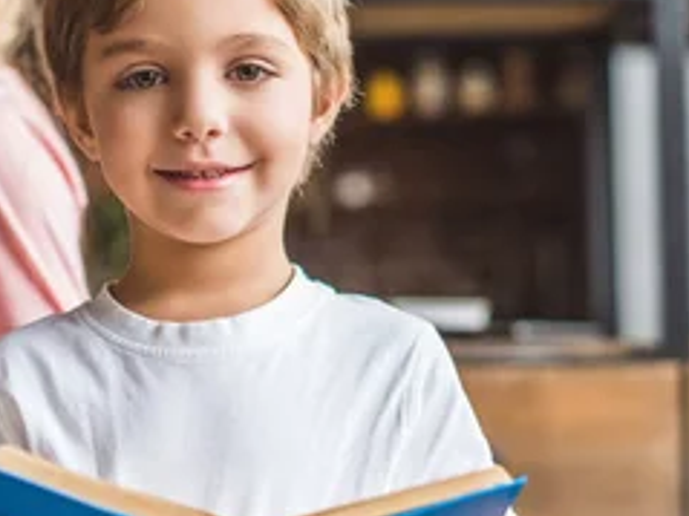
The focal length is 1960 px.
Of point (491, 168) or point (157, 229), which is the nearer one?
point (157, 229)

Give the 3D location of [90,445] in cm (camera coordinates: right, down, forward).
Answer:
(-14, 10, 104)

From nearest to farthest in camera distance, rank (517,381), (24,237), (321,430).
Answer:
(321,430)
(24,237)
(517,381)

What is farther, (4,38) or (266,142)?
(4,38)

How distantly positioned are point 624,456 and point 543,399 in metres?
0.11

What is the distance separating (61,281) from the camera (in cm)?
138

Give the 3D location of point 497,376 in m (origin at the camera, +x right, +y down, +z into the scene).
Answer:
(0.18, 0.14, 2.29)

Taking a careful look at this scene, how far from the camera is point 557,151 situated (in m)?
7.41

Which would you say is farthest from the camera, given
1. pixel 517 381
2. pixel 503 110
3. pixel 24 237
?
pixel 503 110

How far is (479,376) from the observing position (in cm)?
228

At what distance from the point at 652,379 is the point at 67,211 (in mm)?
1068

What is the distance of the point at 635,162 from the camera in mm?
6645

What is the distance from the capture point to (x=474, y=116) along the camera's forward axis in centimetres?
730

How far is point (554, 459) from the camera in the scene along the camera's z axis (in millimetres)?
2278

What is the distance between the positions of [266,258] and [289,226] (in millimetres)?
6268

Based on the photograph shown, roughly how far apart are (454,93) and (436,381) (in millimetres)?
6251

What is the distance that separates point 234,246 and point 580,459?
1.26m

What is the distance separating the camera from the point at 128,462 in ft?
3.40

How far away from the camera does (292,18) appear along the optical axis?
3.51ft

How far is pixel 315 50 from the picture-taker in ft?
3.59

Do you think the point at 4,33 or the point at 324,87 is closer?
the point at 324,87

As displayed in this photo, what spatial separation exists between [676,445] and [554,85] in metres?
5.03

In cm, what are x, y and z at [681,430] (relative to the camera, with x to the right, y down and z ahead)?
(39, 20, 230)
